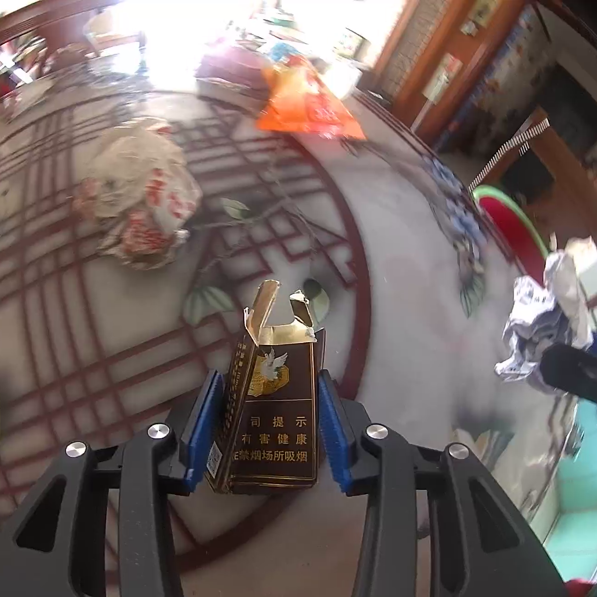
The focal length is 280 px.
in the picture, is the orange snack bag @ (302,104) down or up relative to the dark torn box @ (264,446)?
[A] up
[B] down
A
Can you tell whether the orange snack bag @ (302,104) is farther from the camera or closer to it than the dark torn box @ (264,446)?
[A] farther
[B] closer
A
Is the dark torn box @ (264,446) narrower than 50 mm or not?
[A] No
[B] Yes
B
